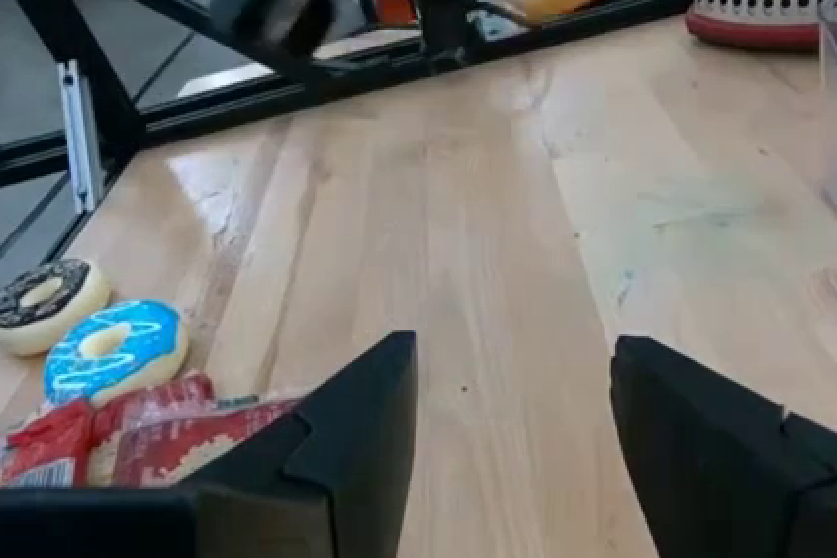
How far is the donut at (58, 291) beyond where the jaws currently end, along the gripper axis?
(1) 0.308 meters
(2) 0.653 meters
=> (1) 0.308 meters
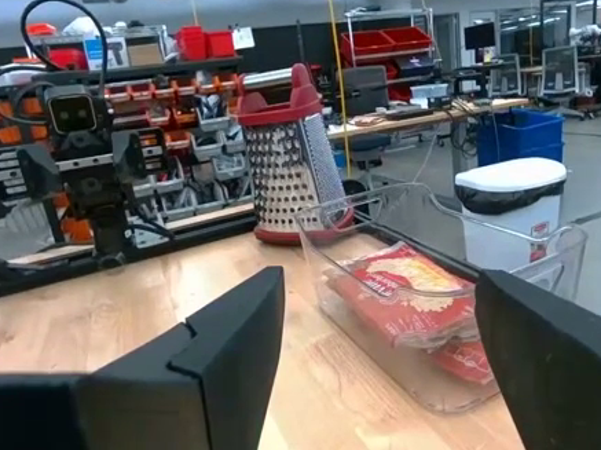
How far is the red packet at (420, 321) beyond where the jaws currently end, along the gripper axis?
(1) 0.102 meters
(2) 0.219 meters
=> (2) 0.219 meters
